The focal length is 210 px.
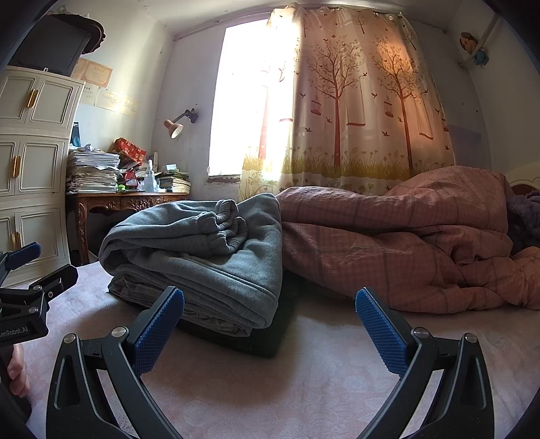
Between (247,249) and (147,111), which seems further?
(147,111)

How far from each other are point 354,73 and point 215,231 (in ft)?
4.76

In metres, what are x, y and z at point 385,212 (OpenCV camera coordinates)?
(0.219, -0.028, 0.349)

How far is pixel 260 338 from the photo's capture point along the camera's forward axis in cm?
22.8

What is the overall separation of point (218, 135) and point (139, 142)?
773 millimetres

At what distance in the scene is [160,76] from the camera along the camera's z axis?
4.728ft

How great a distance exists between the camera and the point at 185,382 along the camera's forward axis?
6.26 inches

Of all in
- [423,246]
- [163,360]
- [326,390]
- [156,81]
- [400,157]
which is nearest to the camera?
[326,390]

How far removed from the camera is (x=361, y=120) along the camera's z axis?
107.1 centimetres

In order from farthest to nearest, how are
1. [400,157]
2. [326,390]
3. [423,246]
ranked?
1. [400,157]
2. [423,246]
3. [326,390]

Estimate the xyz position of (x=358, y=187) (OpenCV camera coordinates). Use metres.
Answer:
(0.531, -0.238, 1.156)

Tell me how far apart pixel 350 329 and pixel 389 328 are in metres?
0.24

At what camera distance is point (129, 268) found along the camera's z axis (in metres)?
0.26

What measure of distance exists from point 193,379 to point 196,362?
29mm

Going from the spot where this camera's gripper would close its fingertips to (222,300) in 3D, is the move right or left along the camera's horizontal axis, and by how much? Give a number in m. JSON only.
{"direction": "left", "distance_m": 0.053}

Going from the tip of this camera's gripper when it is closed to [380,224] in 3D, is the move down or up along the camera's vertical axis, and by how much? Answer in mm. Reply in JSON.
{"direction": "up", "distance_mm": 42}

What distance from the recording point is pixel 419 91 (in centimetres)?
94.4

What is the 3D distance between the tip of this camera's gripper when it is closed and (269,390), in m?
0.13

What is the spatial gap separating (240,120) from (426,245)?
139.9 centimetres

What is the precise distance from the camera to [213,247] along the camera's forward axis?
26.8cm

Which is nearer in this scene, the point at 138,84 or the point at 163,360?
the point at 163,360

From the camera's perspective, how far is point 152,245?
250mm

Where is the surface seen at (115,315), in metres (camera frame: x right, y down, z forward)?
(-0.248, 0.142, 0.240)

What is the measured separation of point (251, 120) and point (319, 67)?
67.8cm

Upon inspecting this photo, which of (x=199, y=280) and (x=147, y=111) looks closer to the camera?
(x=199, y=280)

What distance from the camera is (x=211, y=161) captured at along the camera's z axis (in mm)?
1427

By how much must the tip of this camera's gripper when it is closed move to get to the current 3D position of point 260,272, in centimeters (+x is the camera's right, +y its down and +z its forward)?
(-1.3, 1.9, 12.3)
